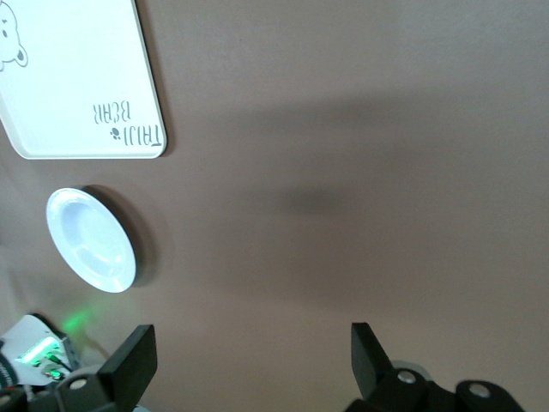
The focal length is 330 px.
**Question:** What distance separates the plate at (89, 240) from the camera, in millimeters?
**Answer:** The camera is 654 mm from the plate at (89, 240).

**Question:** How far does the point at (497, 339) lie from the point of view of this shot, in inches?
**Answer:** 15.6 in or so.

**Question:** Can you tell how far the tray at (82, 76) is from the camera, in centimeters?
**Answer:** Its depth is about 50.2 cm.

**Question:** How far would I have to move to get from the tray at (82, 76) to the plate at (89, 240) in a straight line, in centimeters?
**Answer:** Roughly 31.5 cm in a straight line.

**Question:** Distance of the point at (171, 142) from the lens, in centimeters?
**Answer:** 48.5 cm or so.

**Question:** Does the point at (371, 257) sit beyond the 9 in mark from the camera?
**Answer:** Yes.

